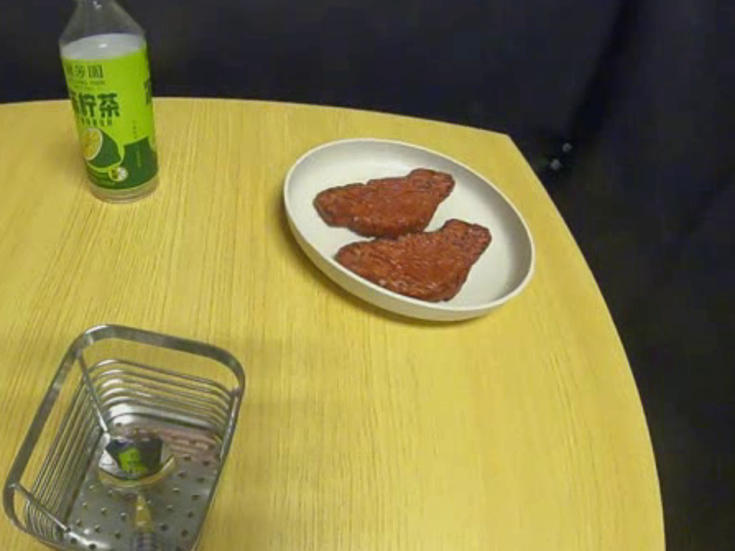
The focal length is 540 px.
Which is more close to camera, point (25, 426) or point (551, 433)?
Point (25, 426)
Tell me whether point (153, 13) is closer to the camera than point (257, 398). (yes/no)
No
What's the distance from my viewpoint to point (51, 257) in cm?
Around 35.3 centimetres
